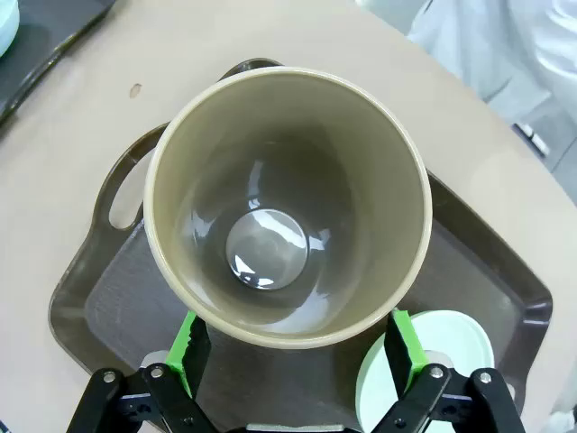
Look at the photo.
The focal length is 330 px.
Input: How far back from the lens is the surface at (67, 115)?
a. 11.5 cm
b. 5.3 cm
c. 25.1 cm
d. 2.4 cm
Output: c
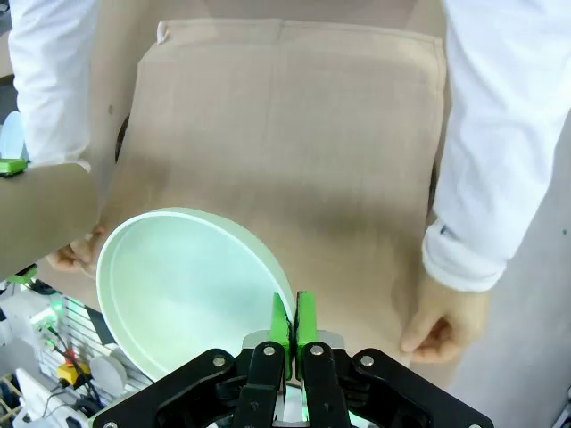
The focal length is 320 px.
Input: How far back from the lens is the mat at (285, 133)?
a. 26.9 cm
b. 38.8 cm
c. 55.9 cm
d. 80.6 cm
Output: b
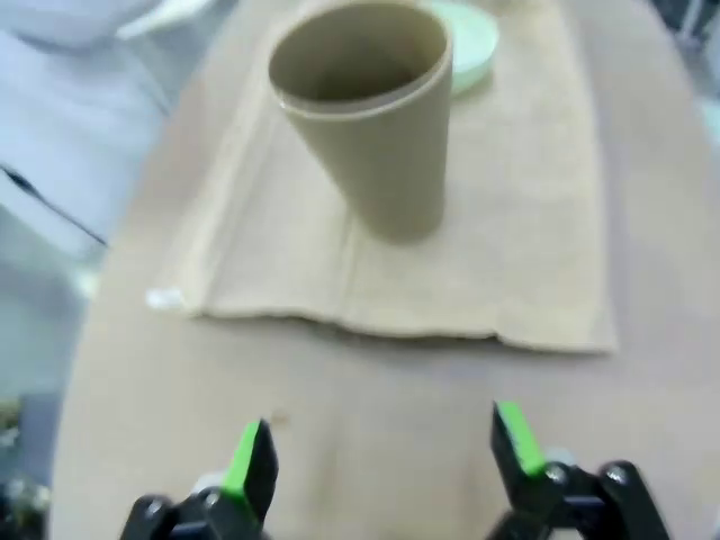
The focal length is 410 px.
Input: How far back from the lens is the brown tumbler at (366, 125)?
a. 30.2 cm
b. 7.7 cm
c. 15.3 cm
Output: c
